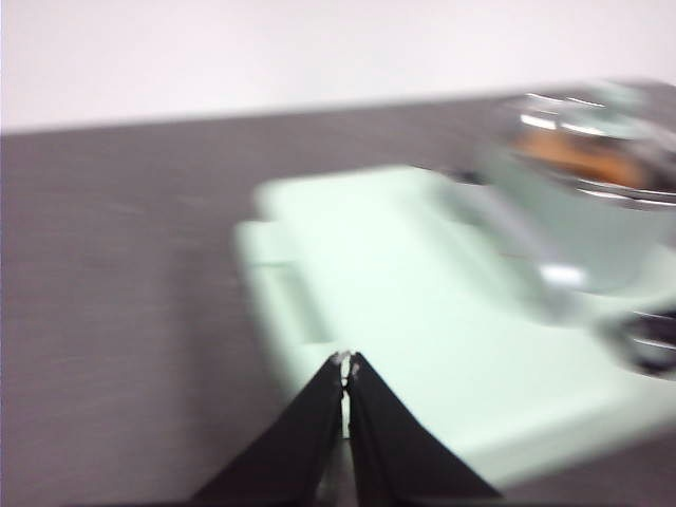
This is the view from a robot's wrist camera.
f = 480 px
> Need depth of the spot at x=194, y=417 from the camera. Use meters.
I'd estimate 0.329 meters.
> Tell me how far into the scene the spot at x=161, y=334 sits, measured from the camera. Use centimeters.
Looks like 38.0 centimeters.
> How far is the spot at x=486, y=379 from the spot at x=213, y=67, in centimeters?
I'd say 54.9 centimeters.
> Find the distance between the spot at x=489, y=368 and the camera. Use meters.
Somewhere near 0.273 meters.
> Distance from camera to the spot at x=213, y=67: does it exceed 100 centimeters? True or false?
false
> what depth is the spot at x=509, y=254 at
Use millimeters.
Around 323 millimeters.
